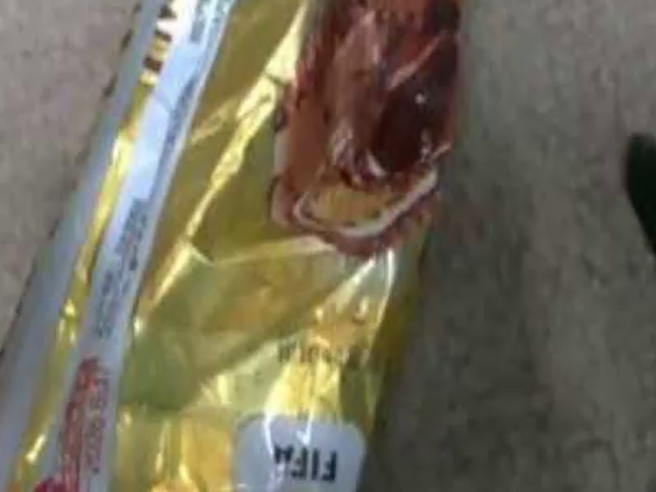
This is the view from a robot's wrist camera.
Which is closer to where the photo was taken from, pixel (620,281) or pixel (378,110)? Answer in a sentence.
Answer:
In the comparison between pixel (620,281) and pixel (378,110), the closer to the camera is pixel (378,110).
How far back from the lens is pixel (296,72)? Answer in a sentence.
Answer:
From the lens, pixel (296,72) is about 11.6cm away.
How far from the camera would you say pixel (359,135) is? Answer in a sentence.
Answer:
From where the picture was taken, pixel (359,135) is about 11.9cm away.
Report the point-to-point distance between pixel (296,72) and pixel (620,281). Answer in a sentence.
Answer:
The actual distance between pixel (296,72) and pixel (620,281) is close to 6.3cm.
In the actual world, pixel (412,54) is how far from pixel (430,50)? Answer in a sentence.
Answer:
The distance from pixel (412,54) to pixel (430,50) is 0.3cm.
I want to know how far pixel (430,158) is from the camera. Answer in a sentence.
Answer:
In camera coordinates, pixel (430,158) has a depth of 12.1cm.
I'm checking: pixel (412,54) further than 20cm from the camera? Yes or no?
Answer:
no
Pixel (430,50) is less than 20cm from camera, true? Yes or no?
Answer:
yes
